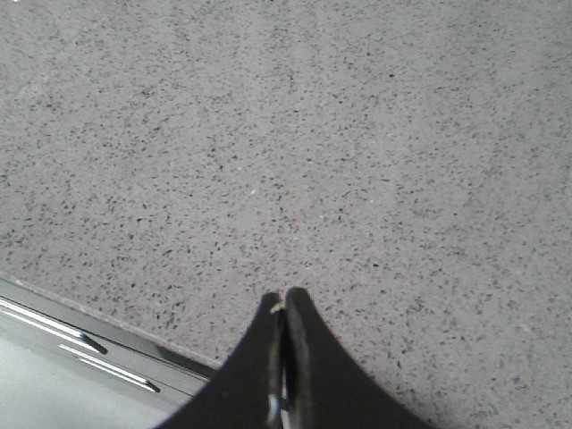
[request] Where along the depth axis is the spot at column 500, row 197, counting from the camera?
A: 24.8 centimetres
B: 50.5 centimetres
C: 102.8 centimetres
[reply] A
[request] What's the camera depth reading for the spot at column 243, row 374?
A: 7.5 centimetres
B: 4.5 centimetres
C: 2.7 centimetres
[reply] A
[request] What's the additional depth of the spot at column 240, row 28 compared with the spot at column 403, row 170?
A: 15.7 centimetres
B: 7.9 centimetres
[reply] B
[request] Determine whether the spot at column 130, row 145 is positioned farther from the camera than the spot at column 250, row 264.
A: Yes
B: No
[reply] A
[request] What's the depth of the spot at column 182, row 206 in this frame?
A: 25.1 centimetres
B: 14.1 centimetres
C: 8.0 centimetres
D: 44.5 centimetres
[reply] A
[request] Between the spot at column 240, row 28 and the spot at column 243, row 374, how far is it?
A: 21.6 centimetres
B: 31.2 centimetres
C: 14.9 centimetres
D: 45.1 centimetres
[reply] B
